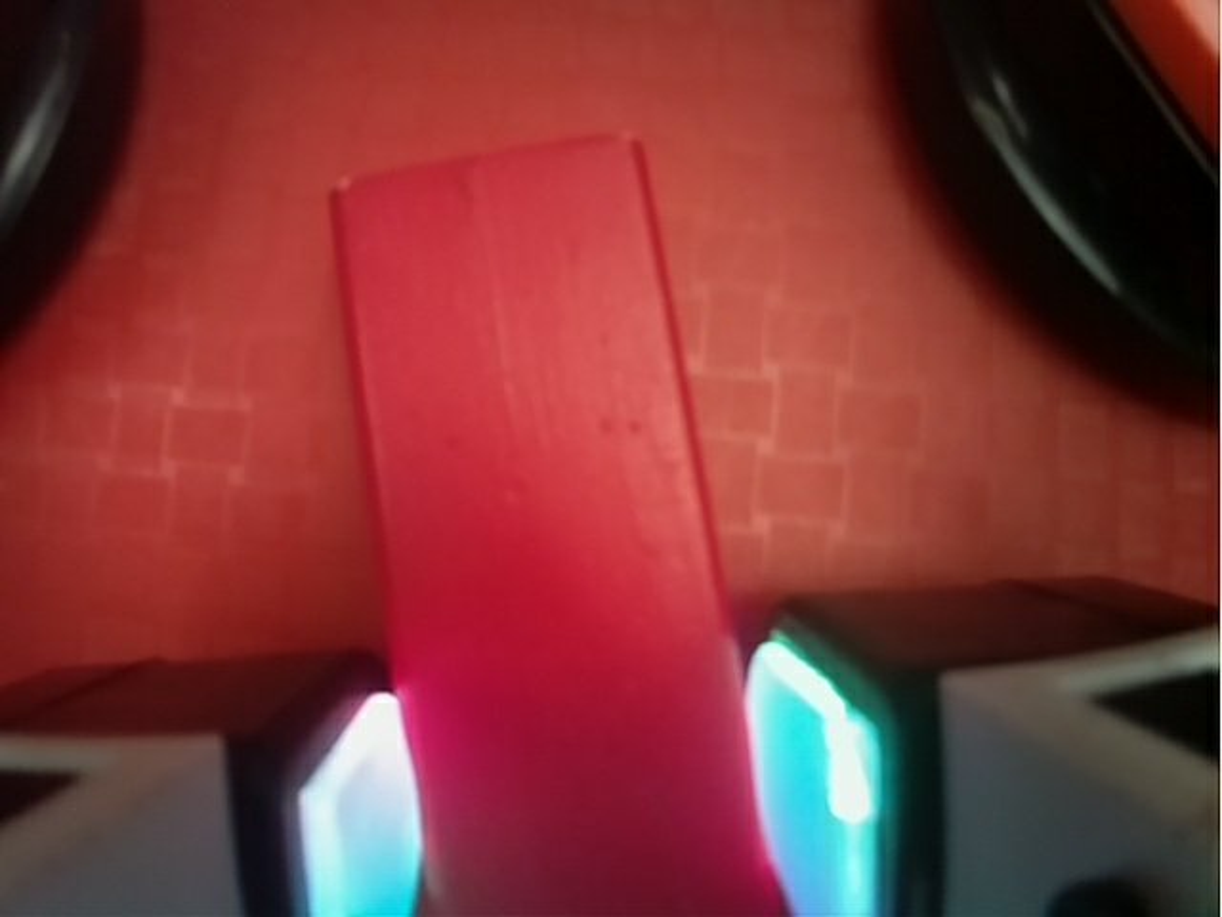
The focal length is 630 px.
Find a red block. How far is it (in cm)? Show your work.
Position in the image: (566, 660)
Edges: (385, 573), (709, 521)
Size in the image = √((709 − 385)² + (573 − 521)²) = 328 px
Real size ≈ 2.8 cm
Depth = focal length × real size ÷ size in the image = 630 × 2.8 ÷ 328 = 5.4 cm
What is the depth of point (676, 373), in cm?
5.3
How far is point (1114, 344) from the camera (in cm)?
6.7
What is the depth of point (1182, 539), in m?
0.069
